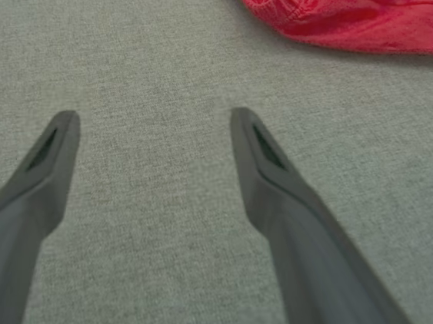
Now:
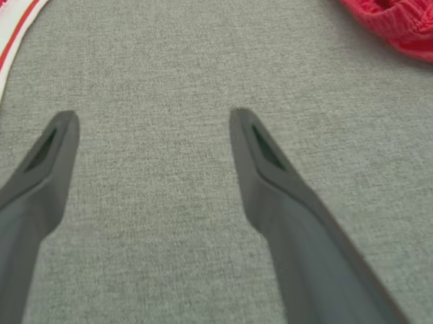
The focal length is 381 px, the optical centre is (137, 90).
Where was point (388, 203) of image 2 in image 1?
hidden
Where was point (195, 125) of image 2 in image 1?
[102, 118]
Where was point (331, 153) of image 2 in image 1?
[224, 132]
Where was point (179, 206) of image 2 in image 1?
[85, 193]
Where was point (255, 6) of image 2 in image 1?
[163, 4]
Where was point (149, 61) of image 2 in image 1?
[61, 61]
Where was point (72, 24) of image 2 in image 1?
out of view
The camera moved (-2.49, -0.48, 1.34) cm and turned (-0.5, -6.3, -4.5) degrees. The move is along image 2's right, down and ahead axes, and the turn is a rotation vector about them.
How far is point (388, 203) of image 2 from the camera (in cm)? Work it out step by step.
Match in image 1: hidden, so can't triangulate
Depth by eye ≈ 15.3 cm
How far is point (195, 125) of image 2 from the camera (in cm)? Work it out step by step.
Match in image 1: (102, 118)
Lens distortion: small
With the camera's turn undone = (102, 118) rotated by (0.5, 6.3, 4.5) degrees = (142, 113)
Shift in x = 142 - 195 = -53 px
Pixels from centre = 142 - 137 = 5 px
Depth = (focal length · move right - pixels from centre · move ahead) / shift = (381 · (-2.49) - 5 · 1.34) / (-53) = (-948.69 - 6.7) / (-53) = -955.39 / (-53) = 18.0 cm
